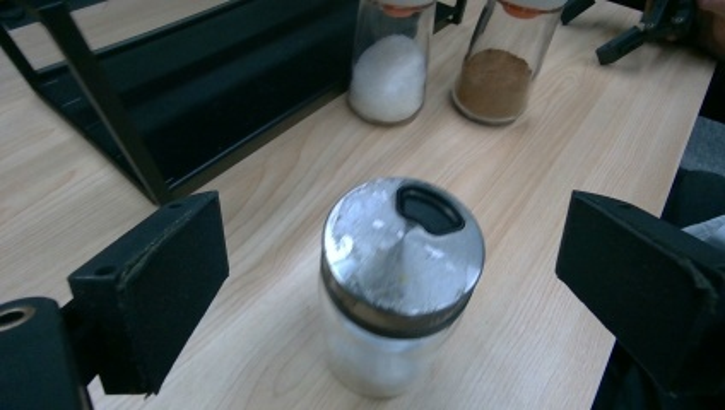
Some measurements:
Tell me the distance from the viewpoint to point (520,257). Answer in meters. Round it. Digits only. -> 0.20
Guess how far point (500,262) is from the lens. Answer in meters. Round it. Digits only. -> 0.20
distance from point (500,262) to point (271,29) in meters? Round it. Digits only. -> 0.27
Is point (88,89) farther from the camera than point (142,26), or is it the other way around? -> point (142,26)
What's the camera depth reading for point (271,29) in meters? Round it. Digits only. -> 0.32
